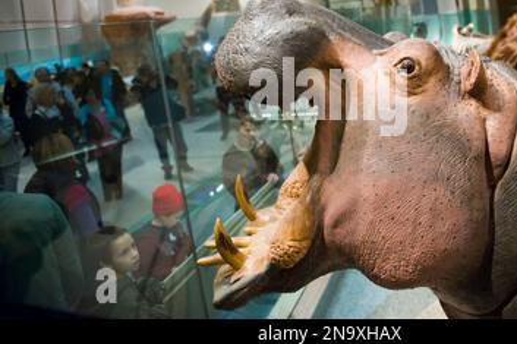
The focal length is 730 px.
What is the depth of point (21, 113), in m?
2.879
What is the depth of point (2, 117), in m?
2.762
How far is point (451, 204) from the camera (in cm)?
189.1
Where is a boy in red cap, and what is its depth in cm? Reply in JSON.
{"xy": [163, 234], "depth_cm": 385.5}
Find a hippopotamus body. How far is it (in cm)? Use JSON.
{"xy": [448, 183], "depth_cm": 189.1}
